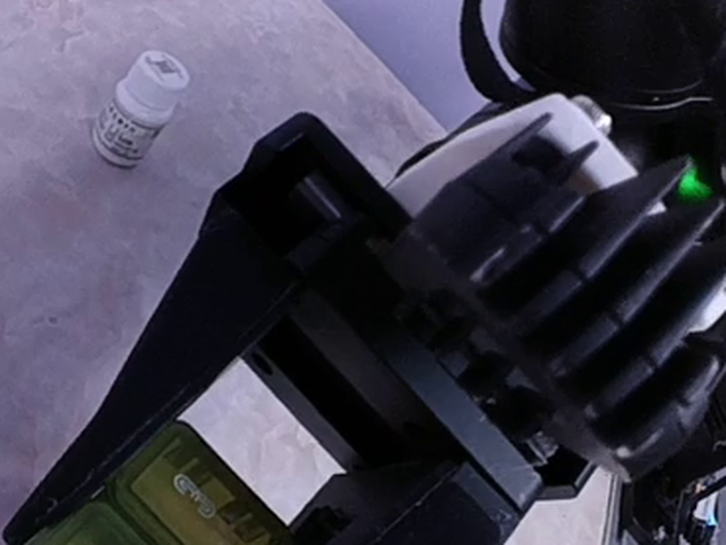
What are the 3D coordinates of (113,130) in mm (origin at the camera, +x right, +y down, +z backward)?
(-113, -65, -298)

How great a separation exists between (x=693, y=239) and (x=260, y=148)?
10.2 cm

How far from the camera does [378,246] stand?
0.447 ft

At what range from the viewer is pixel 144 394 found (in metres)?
0.122

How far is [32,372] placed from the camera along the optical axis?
0.736 feet

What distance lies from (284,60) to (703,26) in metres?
0.446

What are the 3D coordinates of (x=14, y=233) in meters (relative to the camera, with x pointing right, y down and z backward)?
(-0.137, -0.017, -0.251)

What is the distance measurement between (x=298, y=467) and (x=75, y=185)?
0.155m

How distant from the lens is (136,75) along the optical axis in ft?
0.938

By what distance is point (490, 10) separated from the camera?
62.8 centimetres

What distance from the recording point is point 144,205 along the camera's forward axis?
30.8cm

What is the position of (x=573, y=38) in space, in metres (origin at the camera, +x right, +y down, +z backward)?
(0.049, -0.056, -0.153)

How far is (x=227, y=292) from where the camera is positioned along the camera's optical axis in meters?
0.127

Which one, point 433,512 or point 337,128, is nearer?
point 433,512

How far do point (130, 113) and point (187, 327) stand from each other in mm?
198

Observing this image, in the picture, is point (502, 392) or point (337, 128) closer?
point (502, 392)

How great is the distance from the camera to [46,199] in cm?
27.0

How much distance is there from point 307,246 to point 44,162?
0.656 feet

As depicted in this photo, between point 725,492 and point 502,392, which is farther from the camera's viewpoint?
point 725,492

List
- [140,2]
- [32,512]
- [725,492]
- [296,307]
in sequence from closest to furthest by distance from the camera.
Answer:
1. [32,512]
2. [296,307]
3. [140,2]
4. [725,492]

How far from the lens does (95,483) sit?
11.9cm

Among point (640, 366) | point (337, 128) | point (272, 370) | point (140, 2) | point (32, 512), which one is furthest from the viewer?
point (337, 128)

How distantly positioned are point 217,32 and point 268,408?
10.72 inches
